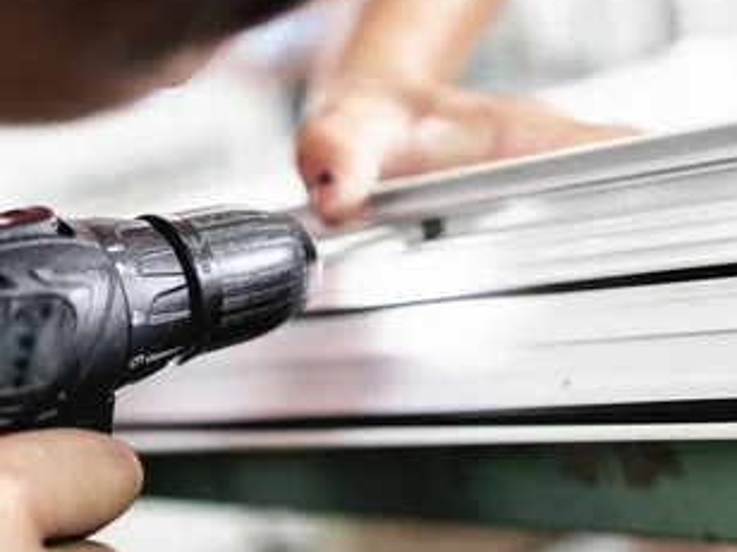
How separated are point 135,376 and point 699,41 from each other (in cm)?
71

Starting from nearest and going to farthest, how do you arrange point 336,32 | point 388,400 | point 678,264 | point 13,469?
point 13,469, point 678,264, point 388,400, point 336,32

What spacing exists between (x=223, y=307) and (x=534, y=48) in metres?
1.77

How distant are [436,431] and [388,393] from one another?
3 cm

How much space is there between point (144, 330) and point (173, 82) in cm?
15

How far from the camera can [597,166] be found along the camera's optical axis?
50cm

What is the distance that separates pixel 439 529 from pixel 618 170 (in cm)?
99

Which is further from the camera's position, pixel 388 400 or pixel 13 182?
pixel 13 182

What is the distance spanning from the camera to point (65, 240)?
439 mm

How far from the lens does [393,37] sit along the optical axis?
2.66 ft

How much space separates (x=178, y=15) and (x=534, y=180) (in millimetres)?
261

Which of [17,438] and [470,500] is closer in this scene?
[17,438]

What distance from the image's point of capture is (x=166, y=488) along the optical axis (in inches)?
28.4

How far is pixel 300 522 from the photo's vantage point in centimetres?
177

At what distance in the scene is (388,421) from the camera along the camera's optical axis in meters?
0.58

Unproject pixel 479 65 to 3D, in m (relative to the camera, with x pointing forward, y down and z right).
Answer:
(2.26, -0.37, 0.20)

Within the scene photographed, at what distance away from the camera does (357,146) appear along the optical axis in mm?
629

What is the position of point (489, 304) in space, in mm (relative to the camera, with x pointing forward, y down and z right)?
(530, 12, 51)

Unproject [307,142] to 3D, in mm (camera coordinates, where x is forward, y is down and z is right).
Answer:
(649, -69, -32)

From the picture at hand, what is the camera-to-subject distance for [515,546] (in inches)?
54.7

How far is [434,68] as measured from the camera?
0.82 meters

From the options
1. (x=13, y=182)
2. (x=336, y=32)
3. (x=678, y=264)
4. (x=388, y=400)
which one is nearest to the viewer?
(x=678, y=264)

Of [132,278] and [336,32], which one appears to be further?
[336,32]
